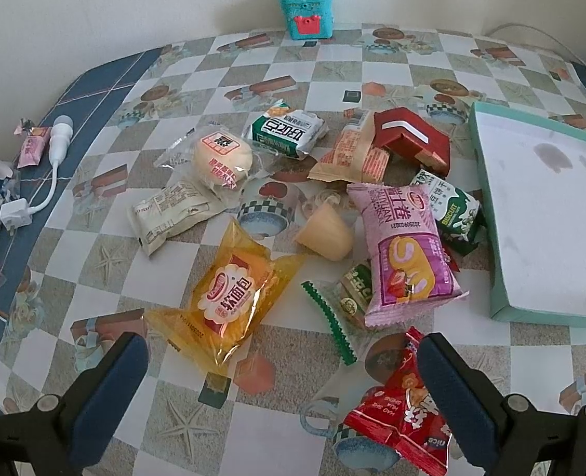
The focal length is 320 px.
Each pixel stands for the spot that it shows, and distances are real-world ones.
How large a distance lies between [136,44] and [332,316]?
68.9 cm

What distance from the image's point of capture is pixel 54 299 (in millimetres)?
268

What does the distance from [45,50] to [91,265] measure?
710 millimetres

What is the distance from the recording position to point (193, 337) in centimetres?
20.0

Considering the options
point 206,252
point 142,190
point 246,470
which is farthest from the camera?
point 142,190

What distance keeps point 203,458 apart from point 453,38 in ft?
2.10

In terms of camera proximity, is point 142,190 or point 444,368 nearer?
point 444,368

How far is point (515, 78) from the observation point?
352 millimetres

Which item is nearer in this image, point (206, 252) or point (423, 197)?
point (423, 197)

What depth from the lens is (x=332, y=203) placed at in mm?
278

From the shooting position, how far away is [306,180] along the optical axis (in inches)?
11.64

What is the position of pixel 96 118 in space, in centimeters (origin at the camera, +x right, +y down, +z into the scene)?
(-33.2, -20.7, 44.1)

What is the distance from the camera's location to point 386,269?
0.18 metres

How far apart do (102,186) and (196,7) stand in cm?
40.4

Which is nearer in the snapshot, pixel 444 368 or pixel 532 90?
pixel 444 368

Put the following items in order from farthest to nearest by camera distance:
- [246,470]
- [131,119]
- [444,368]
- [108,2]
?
[108,2] → [131,119] → [246,470] → [444,368]

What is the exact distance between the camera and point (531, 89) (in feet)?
1.10

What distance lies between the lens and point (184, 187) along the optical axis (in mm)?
291

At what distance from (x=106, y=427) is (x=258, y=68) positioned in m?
0.47

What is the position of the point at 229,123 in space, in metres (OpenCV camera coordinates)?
(-0.075, -0.137, 0.359)

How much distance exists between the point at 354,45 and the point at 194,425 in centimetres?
51.8

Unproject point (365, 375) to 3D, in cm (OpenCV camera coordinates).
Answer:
(5.0, 9.4, 20.2)

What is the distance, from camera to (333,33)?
1.503ft
